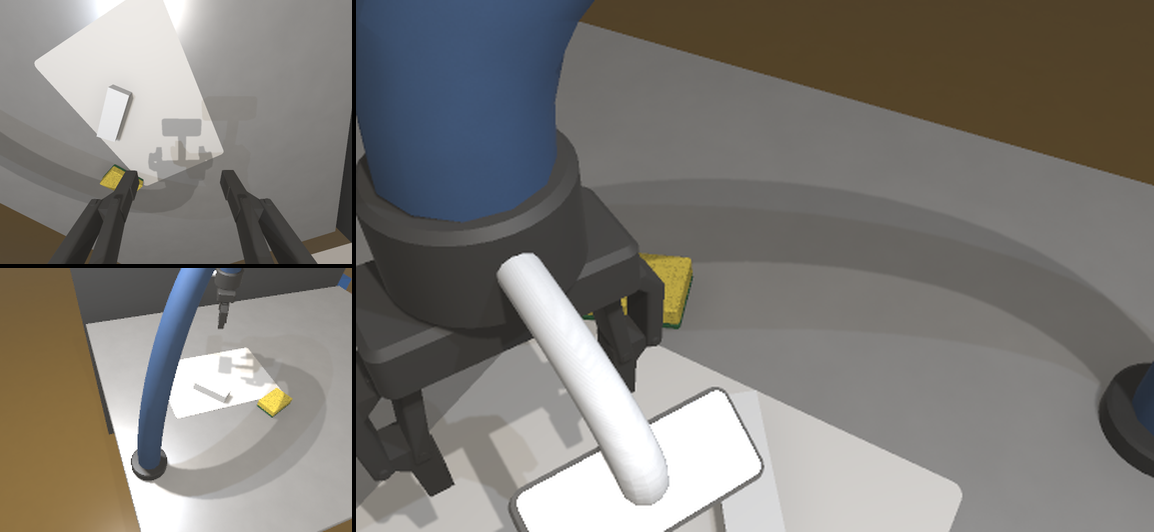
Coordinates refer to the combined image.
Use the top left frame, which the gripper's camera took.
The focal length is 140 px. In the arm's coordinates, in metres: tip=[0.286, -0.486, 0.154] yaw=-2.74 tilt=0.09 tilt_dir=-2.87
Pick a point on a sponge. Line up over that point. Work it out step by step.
Sponge: at (115, 177)
Spot straight below the gripper: (170, 108)
Error right in the image ≈ -0.145 m
Error up in the image ≈ -0.167 m
Image right, in the arm's axes = (cos(yaw), sin(yaw)) = (cos(-2.74), sin(-2.74)) = (-0.920, -0.391)
Image up, in the arm's axes = (-sin(yaw), cos(yaw)) = (0.391, -0.920)
Move = error right · image right + error up · image up = -0.145 · (-0.920, -0.391) + (-0.167) · (0.391, -0.920) = (0.068, 0.210) m
New position = tip + move = (0.286, -0.486) + (0.068, 0.210) = (0.354, -0.276) m
Distance to move = √(0.068² + 0.210²) = 0.221 m
Lined up before moving (within 0.02 m)? 0.221 ≥ 0.02, so no
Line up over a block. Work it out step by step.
Block: at (113, 113)
Spot straight below the gripper: (170, 108)
Error right in the image ≈ -0.110 m
Error up in the image ≈ 0.005 m, ignoring height (the point only appears below the landing spot because of the viewpoint)
Image right, in the arm's axes = (cos(yaw), sin(yaw)) = (cos(-2.74), sin(-2.74)) = (-0.920, -0.391)
Image up, in the arm's axes = (-sin(yaw), cos(yaw)) = (0.391, -0.920)
Move = error right · image right + error up · image up = -0.110 · (-0.920, -0.391) + 0.005 · (0.391, -0.920) = (0.103, 0.038) m
New position = tip + move = (0.286, -0.486) + (0.103, 0.038) = (0.389, -0.448) m
Distance to move = √(0.103² + 0.038²) = 0.110 m
Lined up before moving (within 0.02 m)? 0.110 ≥ 0.02, so no
